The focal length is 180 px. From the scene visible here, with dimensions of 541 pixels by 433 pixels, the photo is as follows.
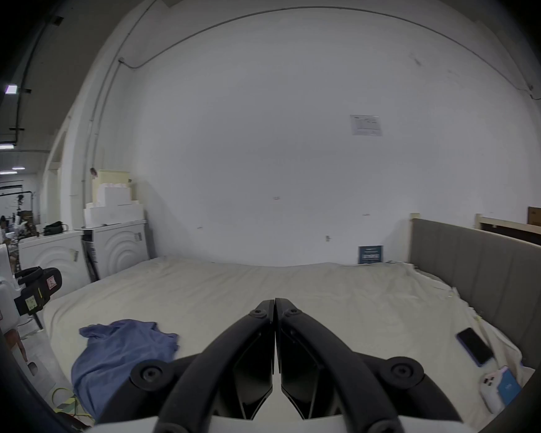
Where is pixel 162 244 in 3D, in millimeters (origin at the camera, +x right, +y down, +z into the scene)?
(-1050, 262, 1495)

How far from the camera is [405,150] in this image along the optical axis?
0.959 meters

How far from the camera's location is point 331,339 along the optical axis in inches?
2.28

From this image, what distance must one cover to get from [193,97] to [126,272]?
1.567 meters

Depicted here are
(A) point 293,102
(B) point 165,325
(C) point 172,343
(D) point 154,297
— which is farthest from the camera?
(A) point 293,102

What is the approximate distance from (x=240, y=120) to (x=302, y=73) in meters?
0.633

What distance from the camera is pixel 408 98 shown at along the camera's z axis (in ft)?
2.943

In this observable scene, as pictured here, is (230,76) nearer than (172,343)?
No

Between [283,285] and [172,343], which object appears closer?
[172,343]

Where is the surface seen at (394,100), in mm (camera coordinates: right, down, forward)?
(931, -909, 935)

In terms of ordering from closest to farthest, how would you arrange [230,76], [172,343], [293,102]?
[172,343], [293,102], [230,76]

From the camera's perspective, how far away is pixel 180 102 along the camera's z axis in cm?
135.0

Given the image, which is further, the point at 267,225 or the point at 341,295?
the point at 267,225

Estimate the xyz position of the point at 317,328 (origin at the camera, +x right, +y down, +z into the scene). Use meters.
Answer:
(0.021, 0.050, 0.067)

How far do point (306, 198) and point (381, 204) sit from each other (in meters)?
0.522

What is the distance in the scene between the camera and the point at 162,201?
4.773ft

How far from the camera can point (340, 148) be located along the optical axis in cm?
107.8

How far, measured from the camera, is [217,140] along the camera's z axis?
4.198 feet

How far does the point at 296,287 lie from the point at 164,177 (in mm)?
1453

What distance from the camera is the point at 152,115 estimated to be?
1.447 metres

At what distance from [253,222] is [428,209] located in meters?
1.309

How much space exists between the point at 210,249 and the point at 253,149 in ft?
2.747

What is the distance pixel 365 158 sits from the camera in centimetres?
104.2
